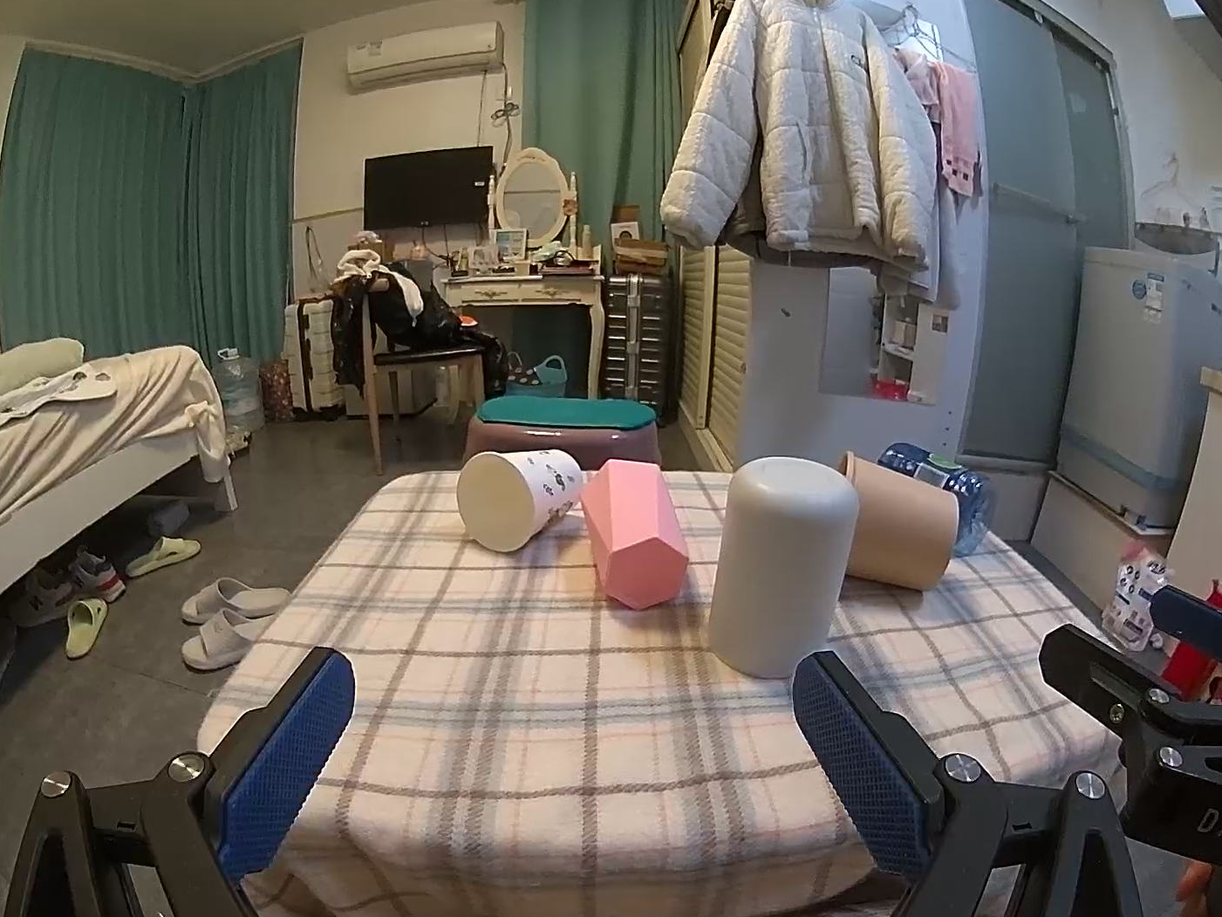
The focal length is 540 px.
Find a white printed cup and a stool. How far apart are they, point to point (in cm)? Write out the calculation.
White printed cup: pixel (515, 498), depth ≈ 36.6 cm
Stool: pixel (562, 427), depth ≈ 85.6 cm
Difference across the image ≈ 11.8 cm
Depth difference = 85.6 - 36.6 = 49.0 cm
Total distance = sqrt(difference across the image^2 + depth difference^2) = sqrt(11.8^2 + 49.0^2) = 50.4 cm
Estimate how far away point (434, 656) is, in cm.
27.6
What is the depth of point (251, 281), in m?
2.76
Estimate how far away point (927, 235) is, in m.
0.86
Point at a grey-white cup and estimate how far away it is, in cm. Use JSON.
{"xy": [779, 567], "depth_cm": 23.9}
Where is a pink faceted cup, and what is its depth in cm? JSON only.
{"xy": [635, 542], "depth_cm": 30.3}
